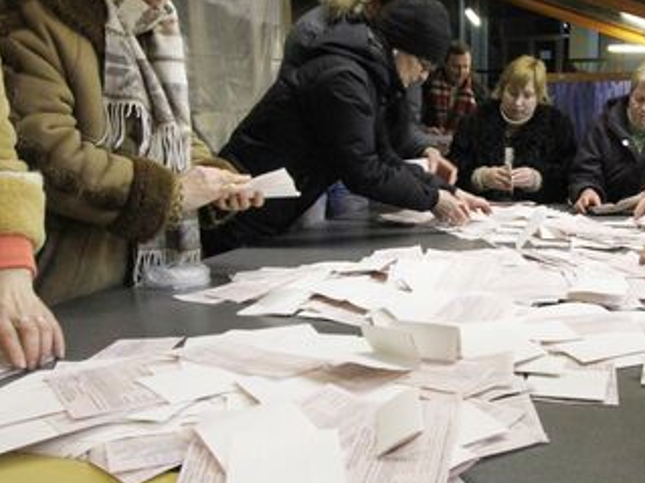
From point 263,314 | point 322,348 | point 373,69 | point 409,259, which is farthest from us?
point 373,69

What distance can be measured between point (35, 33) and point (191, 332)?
623 millimetres

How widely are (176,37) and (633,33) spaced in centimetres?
787

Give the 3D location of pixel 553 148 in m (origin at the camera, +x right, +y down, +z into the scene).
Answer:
(1.15, -0.46, 3.20)

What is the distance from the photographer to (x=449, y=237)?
2.04 m

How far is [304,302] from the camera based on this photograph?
50.2 inches

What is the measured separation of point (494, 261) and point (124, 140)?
867 mm

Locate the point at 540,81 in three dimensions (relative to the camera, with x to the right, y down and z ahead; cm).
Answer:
(109, -79, 320)

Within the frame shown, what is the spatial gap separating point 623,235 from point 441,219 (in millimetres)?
613

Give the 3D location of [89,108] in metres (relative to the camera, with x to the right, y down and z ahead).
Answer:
(-0.43, -0.25, 1.36)

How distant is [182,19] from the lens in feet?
12.4

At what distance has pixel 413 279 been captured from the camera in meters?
1.42

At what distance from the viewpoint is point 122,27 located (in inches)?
54.6

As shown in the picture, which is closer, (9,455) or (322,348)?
(9,455)

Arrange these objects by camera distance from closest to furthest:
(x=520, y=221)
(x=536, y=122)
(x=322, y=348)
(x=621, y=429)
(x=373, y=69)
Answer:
(x=621, y=429), (x=322, y=348), (x=373, y=69), (x=520, y=221), (x=536, y=122)

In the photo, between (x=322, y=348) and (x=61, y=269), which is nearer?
(x=322, y=348)

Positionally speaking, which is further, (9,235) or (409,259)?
(409,259)

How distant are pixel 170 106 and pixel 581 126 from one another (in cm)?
550

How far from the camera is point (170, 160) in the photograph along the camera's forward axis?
1.50 m

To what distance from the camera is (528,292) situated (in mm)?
1304

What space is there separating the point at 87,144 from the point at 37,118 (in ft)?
0.30

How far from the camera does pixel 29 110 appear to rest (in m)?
1.29

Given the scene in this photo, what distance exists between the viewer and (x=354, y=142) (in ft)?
6.43
